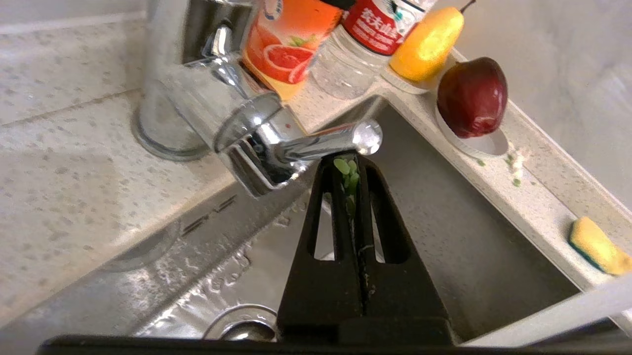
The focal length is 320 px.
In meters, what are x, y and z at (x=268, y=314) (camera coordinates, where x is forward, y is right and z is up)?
(0.397, -0.061, -0.173)

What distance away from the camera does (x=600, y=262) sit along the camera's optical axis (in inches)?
14.83

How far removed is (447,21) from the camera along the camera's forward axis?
0.396m

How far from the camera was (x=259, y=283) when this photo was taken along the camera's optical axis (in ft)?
1.359

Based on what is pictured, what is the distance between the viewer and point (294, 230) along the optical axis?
0.483 meters

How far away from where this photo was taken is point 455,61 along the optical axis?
448mm

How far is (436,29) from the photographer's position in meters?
0.397

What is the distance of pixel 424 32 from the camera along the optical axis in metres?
0.398

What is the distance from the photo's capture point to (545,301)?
0.409 metres

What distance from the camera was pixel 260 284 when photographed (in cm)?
41.3
